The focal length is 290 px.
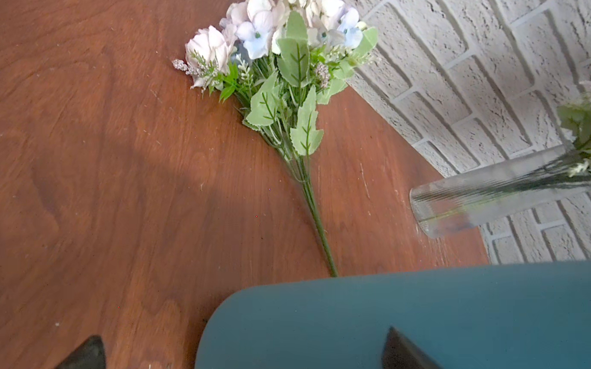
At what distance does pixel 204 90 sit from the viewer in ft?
0.841

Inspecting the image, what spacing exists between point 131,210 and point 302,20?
20.6cm

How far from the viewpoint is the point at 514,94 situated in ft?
1.958

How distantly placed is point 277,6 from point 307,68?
5.6cm

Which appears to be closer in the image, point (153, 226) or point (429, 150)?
point (153, 226)

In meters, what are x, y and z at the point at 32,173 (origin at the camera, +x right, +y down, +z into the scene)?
(-0.150, -0.006, 0.141)

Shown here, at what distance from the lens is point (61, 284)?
13.6cm

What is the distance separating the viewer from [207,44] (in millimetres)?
233

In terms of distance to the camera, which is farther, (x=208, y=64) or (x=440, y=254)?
(x=440, y=254)

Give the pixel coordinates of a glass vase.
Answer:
[486, 200]

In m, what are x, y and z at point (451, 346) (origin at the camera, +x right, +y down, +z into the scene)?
(0.044, 0.044, 0.094)

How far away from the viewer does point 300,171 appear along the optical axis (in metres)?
0.309

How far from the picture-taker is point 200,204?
21.7 centimetres

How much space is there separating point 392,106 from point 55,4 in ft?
1.845

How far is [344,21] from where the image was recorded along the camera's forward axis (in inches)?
11.52

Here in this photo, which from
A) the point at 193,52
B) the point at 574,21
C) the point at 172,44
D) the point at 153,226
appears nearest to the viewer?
the point at 153,226

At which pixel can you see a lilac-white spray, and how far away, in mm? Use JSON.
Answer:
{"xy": [286, 62], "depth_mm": 268}

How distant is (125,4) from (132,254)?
0.204m

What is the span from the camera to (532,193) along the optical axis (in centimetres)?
44.9
